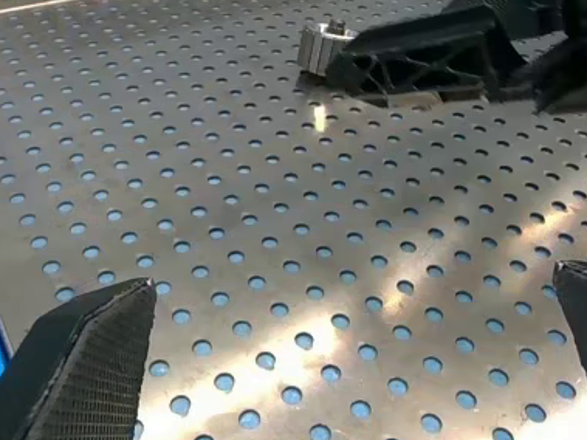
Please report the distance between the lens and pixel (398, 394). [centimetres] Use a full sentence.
The image puts pixel (398, 394) at a depth of 18.9cm.
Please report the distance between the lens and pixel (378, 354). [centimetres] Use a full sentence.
The image puts pixel (378, 354) at a depth of 19.9cm.
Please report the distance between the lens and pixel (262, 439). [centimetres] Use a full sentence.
The image puts pixel (262, 439) at a depth of 17.5cm.
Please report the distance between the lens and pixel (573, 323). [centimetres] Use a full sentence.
The image puts pixel (573, 323) at a depth of 10.1cm.
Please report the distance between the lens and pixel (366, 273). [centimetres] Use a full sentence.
The image puts pixel (366, 273) at a depth of 22.5cm.
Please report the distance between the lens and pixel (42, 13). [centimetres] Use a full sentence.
The image puts pixel (42, 13) at a depth of 36.0cm.
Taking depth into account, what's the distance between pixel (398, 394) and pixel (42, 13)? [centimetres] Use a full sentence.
The real-world distance between pixel (398, 394) and pixel (42, 13) is approximately 30.5cm.
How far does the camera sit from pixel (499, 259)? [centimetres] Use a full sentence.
The estimated depth of pixel (499, 259) from the camera is 23.5cm.
